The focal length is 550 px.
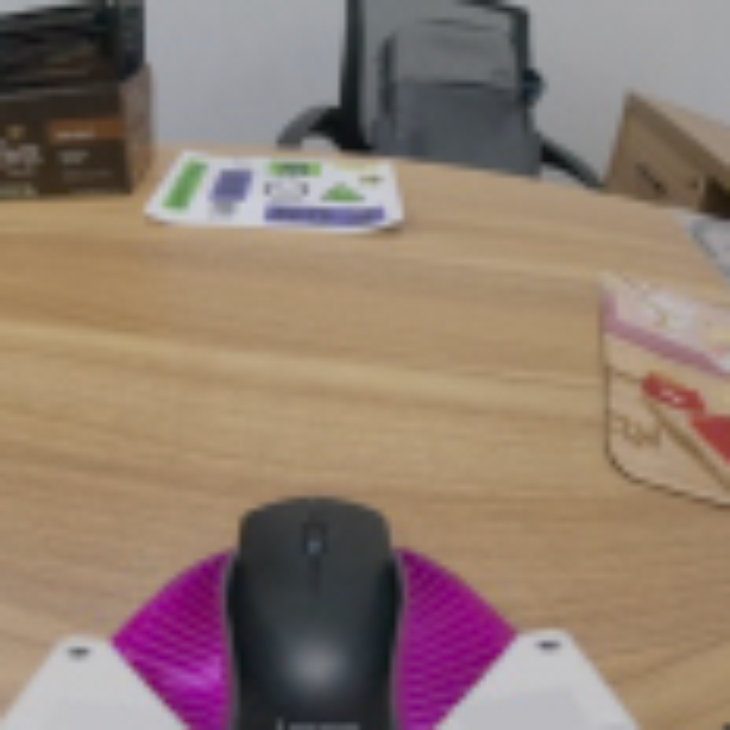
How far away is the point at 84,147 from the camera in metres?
0.38

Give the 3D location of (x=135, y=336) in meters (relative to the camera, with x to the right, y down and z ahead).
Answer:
(-0.128, -0.016, 0.291)

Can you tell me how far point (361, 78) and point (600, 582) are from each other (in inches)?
43.29

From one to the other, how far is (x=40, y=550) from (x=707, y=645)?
0.29 metres

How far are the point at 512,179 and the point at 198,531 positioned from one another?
458 millimetres

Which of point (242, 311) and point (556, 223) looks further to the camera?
point (556, 223)

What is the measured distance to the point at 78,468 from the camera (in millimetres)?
222

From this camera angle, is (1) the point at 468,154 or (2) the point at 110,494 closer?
(2) the point at 110,494

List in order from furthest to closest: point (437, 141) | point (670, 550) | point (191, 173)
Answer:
1. point (437, 141)
2. point (191, 173)
3. point (670, 550)

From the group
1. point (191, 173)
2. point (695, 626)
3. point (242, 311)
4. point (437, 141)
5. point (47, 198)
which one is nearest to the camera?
point (695, 626)

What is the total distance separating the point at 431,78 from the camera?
96.6 centimetres

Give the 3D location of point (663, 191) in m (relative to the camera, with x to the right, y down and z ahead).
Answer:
(0.655, -0.366, 1.024)

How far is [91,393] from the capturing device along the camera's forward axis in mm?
256

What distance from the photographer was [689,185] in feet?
3.04

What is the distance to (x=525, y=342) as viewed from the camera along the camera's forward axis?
0.33m

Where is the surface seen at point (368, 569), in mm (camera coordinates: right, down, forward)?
(1, 54, 138)

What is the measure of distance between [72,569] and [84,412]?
87 millimetres

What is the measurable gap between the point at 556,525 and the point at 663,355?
17.1cm

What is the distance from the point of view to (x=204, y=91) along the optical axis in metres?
1.46

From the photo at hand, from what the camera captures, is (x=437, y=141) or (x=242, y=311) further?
(x=437, y=141)

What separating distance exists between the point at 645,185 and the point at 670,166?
0.11 m

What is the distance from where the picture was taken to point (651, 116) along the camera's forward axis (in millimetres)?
1040

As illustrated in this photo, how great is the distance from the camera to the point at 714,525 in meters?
0.24
